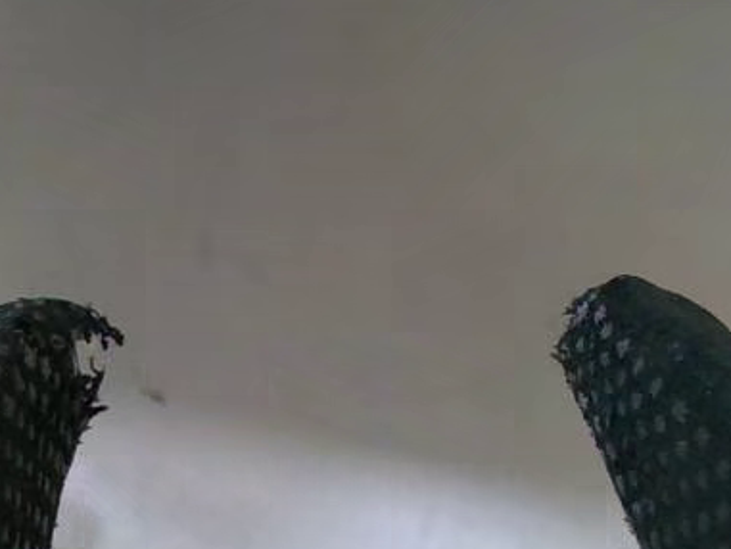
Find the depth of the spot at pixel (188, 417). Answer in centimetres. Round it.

Roughly 44 cm.

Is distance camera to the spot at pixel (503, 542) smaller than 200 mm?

No.

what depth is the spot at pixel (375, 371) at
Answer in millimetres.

Roughly 427 mm.

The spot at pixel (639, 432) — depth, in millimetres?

Roughly 85 mm.

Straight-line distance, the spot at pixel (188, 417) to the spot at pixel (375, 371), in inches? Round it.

Roughly 4 in.

